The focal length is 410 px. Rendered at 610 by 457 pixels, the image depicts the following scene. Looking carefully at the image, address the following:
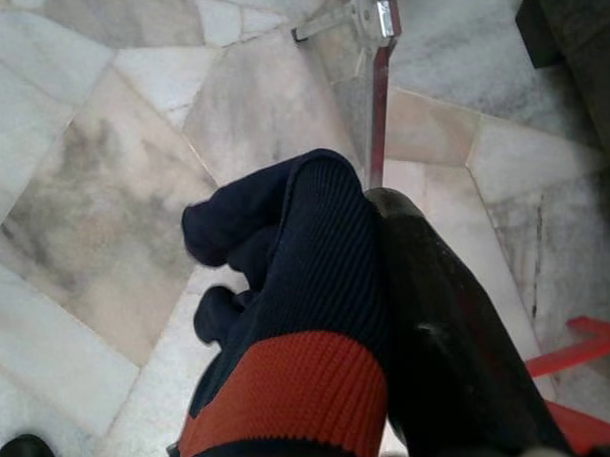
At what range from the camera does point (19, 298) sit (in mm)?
638

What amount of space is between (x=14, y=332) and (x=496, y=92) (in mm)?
955

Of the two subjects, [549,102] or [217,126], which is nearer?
[217,126]

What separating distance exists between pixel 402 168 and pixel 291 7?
0.381m

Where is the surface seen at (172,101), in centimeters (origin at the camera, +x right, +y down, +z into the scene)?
(-23.7, -22.9, 72.1)

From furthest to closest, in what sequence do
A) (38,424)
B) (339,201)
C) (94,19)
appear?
(94,19) → (38,424) → (339,201)

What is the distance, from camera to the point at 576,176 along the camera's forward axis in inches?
31.00

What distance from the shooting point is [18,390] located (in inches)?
24.25

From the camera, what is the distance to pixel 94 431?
61.6 centimetres

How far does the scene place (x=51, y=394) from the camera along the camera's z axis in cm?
61.9

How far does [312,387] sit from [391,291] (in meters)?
0.019

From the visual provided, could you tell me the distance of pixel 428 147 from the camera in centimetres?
75.9

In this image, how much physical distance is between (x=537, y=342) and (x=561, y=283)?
12.2cm

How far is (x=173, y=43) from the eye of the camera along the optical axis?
2.434ft

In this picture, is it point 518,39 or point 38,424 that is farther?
point 518,39

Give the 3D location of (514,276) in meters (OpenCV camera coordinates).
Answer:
(0.386, 0.088, 0.736)

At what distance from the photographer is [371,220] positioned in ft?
0.237
